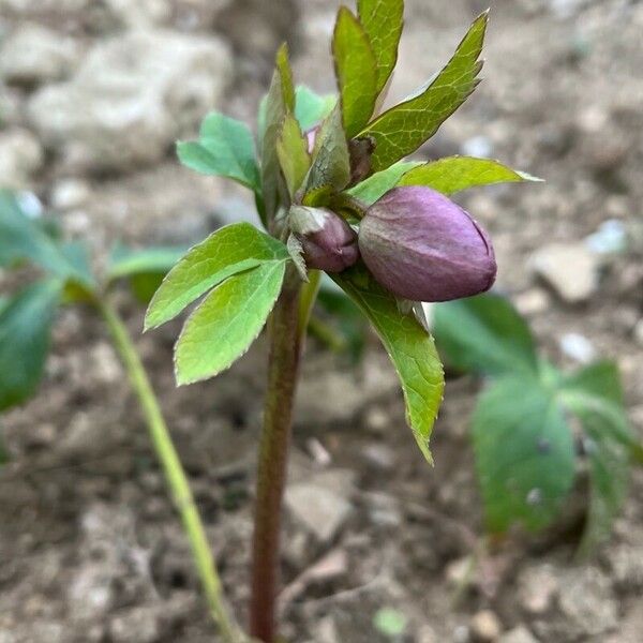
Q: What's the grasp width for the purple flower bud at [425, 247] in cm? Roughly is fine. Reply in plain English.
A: Roughly 2 cm.
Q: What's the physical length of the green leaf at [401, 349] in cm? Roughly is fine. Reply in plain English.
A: 4 cm.
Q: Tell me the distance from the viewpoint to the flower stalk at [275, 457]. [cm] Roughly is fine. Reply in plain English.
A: About 33 cm.
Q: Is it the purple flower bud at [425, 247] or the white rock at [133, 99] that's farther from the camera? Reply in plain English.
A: The white rock, I'd say.
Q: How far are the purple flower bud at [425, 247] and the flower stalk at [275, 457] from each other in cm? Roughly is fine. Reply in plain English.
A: Roughly 8 cm.
